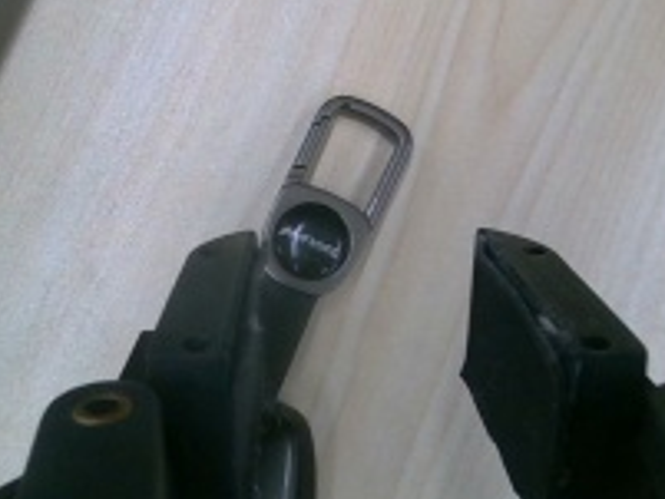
Q1. For the log: distance between the surface at (557, 285) and the surface at (554, 87)?
A1. 8.7 centimetres.

Q2. Report the depth value at the surface at (557, 285).
A2. 8.9 centimetres.

Q3. How far back from the lens is the surface at (362, 398)?
A3. 15.4 centimetres.

Q4. Is the separation between the surface at (554, 87) and the camera under 34 centimetres?
A4. Yes.

Q5. Distance from the surface at (385, 371) to the surface at (441, 480)?
A5. 2.6 centimetres.

